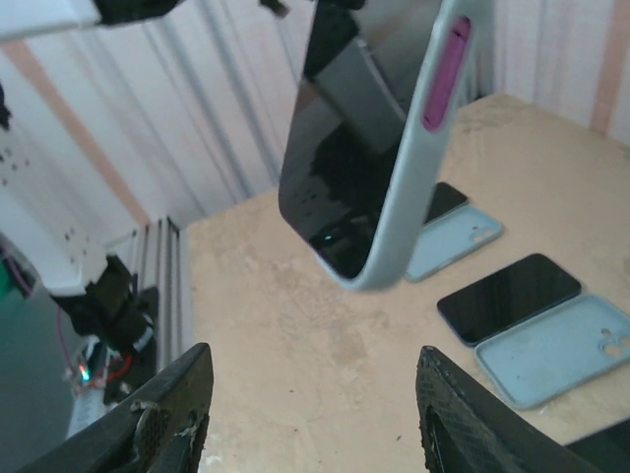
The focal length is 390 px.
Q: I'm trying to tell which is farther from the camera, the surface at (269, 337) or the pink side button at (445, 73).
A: The surface at (269, 337)
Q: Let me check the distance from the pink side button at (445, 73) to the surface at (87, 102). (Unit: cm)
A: ~75.3 cm
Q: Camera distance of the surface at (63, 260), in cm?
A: ~43.3 cm
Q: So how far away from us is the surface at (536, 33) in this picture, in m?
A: ~0.652 m
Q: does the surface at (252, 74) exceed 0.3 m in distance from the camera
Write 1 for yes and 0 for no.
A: 1
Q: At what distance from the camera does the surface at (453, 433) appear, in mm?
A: ~75 mm
